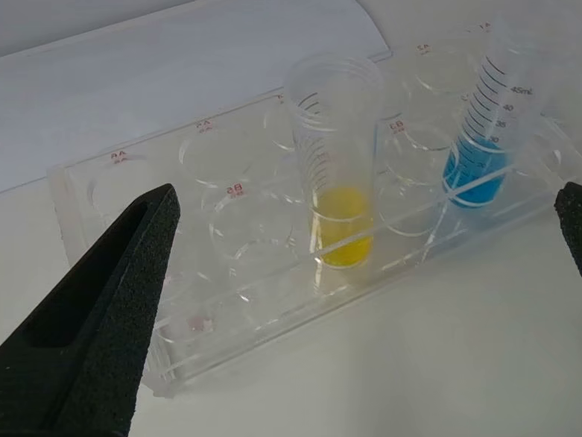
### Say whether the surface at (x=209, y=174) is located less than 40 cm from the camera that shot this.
yes

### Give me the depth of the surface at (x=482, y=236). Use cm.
25.3 cm

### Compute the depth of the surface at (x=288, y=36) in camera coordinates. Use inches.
13.1 in

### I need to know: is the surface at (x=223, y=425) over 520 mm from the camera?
no

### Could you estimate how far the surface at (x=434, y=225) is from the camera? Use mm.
254 mm

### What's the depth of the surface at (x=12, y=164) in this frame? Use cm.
29.0 cm

